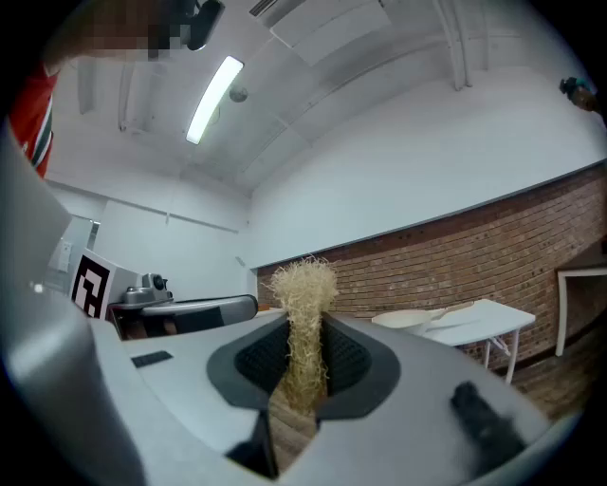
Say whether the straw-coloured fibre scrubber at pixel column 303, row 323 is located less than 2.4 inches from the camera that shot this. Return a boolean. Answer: False
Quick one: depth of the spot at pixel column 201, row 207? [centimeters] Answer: 224.9 centimeters
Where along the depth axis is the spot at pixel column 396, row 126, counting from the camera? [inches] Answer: 47.6 inches
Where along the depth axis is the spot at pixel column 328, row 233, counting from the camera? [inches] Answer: 62.2 inches
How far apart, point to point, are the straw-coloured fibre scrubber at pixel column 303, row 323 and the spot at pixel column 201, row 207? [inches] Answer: 116.0 inches
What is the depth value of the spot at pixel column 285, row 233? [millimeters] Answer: 2062 millimeters
